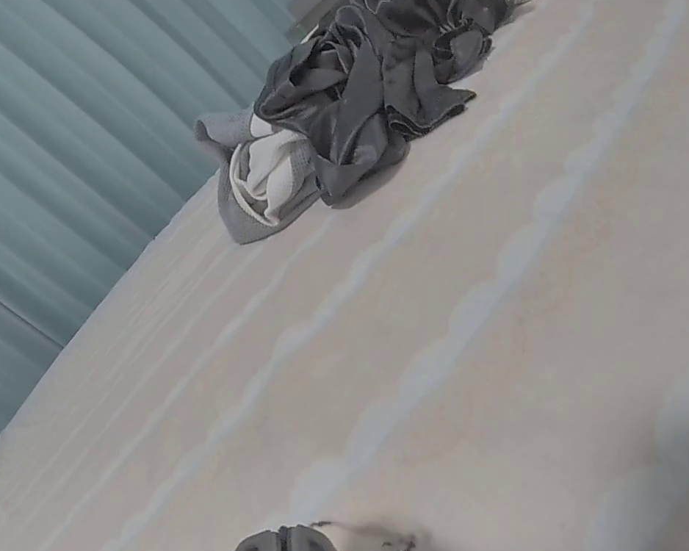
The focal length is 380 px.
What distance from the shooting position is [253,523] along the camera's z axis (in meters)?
0.121

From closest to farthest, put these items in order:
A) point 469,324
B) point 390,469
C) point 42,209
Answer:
point 390,469, point 469,324, point 42,209

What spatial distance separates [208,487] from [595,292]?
0.172 meters

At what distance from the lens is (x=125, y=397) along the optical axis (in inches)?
11.73

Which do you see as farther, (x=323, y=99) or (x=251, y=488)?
(x=323, y=99)

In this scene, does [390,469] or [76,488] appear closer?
[390,469]

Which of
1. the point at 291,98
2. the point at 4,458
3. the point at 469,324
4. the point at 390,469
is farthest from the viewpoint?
the point at 4,458

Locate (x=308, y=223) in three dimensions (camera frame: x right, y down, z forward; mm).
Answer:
(-27, -40, 296)

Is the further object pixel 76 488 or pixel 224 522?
pixel 76 488

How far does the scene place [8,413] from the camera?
121.6 cm

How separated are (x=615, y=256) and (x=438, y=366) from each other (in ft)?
0.228

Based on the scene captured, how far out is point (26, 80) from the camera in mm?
1004

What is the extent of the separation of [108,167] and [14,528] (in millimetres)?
1278

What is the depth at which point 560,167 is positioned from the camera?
161 mm

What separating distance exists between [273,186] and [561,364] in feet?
0.830

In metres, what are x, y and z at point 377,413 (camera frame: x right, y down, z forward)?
(0.013, 0.048, 0.129)

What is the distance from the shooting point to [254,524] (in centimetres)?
12.1

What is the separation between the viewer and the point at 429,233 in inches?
7.37

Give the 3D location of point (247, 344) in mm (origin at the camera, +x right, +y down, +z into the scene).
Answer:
(-58, 41, 222)

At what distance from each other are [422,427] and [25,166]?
157.5 centimetres

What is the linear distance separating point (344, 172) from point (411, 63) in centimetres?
13.3

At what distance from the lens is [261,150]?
0.308 metres

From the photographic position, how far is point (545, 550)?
70 millimetres
